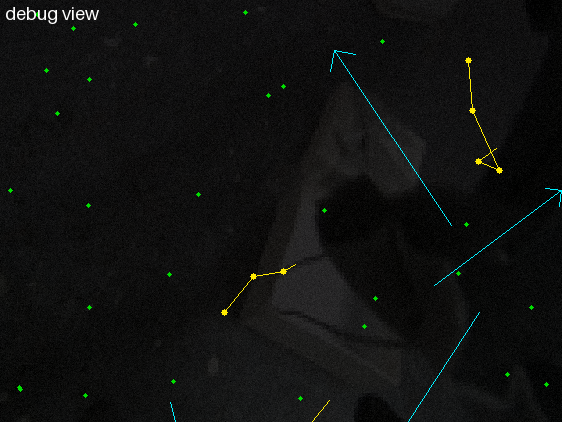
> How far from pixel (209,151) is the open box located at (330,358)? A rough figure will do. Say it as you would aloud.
twelve centimetres
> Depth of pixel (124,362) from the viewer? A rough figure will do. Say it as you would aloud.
sixteen centimetres
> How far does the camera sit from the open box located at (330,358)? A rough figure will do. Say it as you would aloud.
nineteen centimetres
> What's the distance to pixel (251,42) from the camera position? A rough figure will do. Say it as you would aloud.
twenty-eight centimetres
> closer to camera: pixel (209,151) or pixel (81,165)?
pixel (81,165)
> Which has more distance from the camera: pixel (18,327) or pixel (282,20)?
pixel (282,20)
